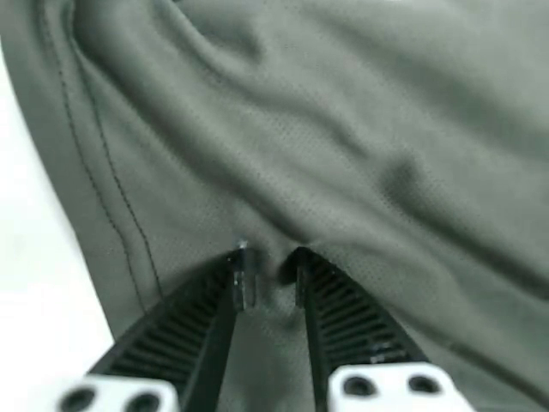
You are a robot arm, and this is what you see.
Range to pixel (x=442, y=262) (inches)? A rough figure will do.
5
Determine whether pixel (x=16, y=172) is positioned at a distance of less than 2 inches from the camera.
no
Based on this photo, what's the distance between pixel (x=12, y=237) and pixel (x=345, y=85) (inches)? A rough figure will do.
5
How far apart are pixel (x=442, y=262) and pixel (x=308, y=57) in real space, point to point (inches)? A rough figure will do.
3
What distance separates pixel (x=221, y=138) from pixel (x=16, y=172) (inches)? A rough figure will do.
3
